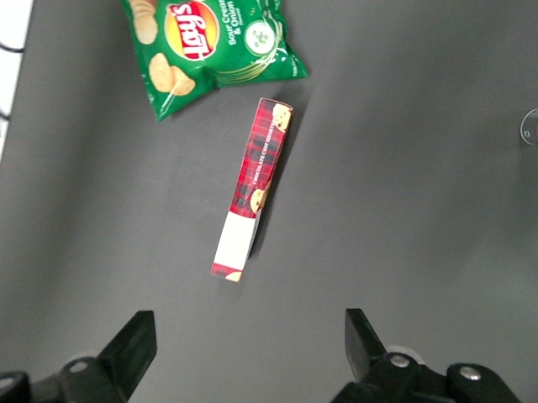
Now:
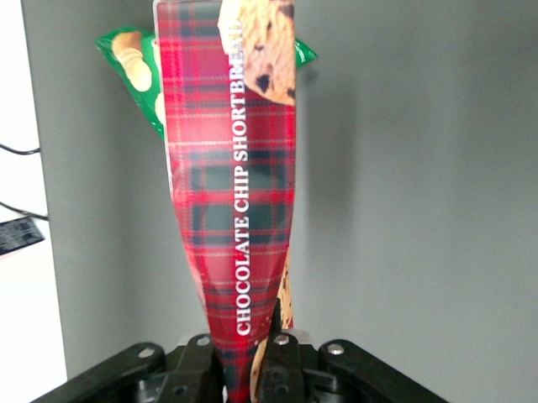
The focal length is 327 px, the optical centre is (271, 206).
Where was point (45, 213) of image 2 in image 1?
[8, 113]
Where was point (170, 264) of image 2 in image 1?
[113, 204]
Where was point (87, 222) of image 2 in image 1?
[47, 136]
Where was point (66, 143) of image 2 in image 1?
[52, 57]
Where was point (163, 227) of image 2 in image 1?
[118, 169]
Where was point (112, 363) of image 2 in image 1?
on the gripper
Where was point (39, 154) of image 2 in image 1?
[20, 55]
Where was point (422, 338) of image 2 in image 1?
[305, 340]
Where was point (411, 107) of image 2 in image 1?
[367, 151]
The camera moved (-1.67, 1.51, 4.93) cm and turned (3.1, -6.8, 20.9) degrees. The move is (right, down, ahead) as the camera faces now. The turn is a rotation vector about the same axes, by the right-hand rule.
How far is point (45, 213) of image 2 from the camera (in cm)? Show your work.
Same point in image 1: (8, 113)
Lens distortion: small
With the camera's turn undone = (8, 113) rotated by (-3.1, 6.8, -20.9) degrees = (56, 222)
Disparity in x = 56 - 45 = 11 px
Pixels from centre = 56 - 271 = -215 px
Depth = (focal length · move right - pixels from centre · move ahead) / disparity = (327 · (-1.67) - (-215) · 4.93) / 11 = (-546.09 - (-1059.95)) / 11 = 513.86 / 11 = 46.7 cm
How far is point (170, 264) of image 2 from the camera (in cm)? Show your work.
Same point in image 1: (113, 204)
Lens distortion: small
With the camera's turn undone = (113, 204) rotated by (-3.1, 6.8, -20.9) degrees = (169, 268)
Disparity in y = 268 - 264 = 4 px, too small to triangulate
Depth by eye ≈ 47.3 cm
